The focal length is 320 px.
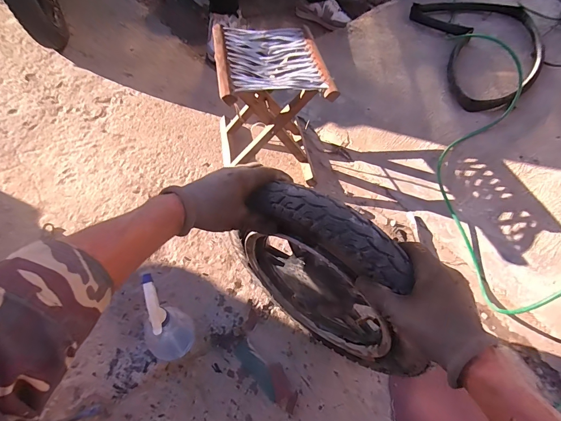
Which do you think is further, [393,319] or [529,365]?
[529,365]

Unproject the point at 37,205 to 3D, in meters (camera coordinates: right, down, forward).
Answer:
(-0.592, -0.013, 0.775)

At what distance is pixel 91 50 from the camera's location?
1163mm

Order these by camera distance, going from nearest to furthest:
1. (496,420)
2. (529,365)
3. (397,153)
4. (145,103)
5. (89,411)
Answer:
1. (496,420)
2. (89,411)
3. (529,365)
4. (397,153)
5. (145,103)

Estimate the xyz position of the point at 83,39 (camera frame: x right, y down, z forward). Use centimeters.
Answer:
(-73.0, -63.4, 118.1)

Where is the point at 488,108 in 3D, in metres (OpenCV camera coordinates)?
(0.618, -0.302, 0.945)

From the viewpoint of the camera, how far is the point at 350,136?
97.8 cm

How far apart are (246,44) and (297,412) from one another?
2.569ft

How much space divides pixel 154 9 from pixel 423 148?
1.28m

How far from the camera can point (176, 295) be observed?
26.84 inches

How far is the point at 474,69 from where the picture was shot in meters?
1.05

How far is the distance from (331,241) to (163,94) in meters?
0.96

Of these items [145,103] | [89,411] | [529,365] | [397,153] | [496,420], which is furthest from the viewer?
[145,103]

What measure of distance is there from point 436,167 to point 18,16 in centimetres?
128.6

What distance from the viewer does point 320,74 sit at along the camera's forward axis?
682mm

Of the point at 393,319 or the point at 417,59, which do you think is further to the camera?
the point at 417,59

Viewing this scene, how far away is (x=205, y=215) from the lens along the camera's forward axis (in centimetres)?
37.3

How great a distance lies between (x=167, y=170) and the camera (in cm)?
88.3

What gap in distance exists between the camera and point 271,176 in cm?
42.6

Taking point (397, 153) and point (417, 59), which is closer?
point (397, 153)

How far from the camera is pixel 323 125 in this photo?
100.7 centimetres

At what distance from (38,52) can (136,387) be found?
46.99 inches

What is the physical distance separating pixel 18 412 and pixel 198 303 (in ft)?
1.48
